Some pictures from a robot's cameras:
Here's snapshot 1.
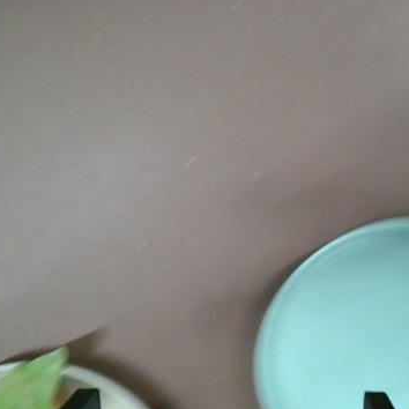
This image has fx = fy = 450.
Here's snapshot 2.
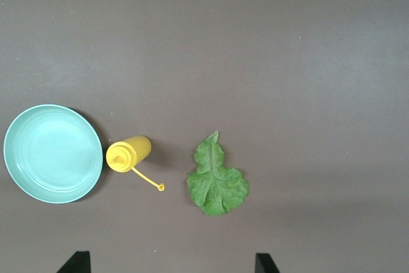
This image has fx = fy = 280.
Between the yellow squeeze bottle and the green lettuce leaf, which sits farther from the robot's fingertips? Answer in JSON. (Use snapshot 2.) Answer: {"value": "green lettuce leaf"}
